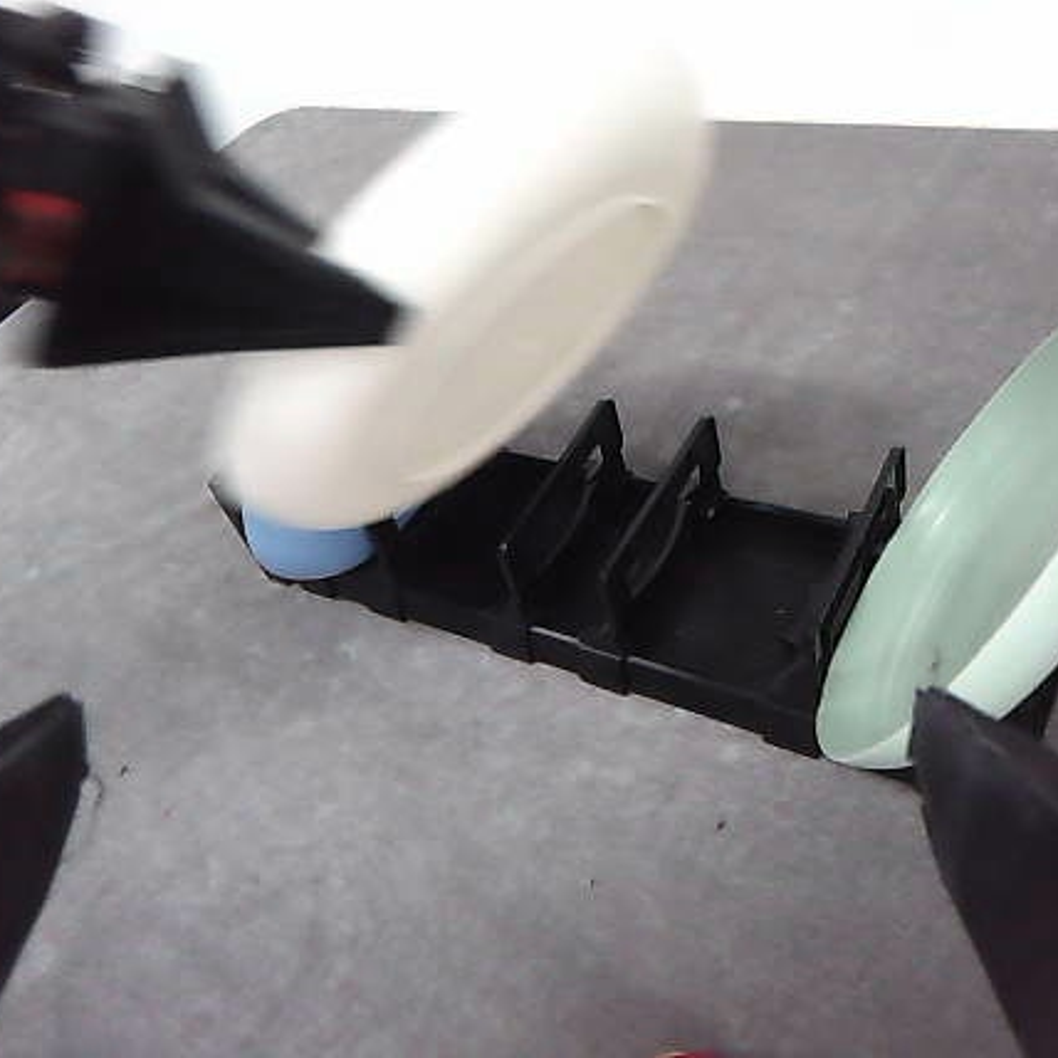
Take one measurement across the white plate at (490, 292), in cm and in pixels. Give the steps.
True size ≈ 18.8 cm
Edge pixels: (249, 503), (688, 64)
Size in the image = √((688 - 249)² + (503 - 64)²) = 621 px
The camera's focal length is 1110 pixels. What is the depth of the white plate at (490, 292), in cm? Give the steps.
Depth = focal length × true size / size in the image = 1110 × 18.8 / 621 = 33.6 cm
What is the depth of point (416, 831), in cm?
48.6
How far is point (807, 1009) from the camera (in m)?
0.392
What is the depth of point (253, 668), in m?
0.585
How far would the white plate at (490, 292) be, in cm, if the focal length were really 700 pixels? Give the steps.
Depth = focal length × true size / size in the image = 700 × 18.8 / 621 = 21.2 cm
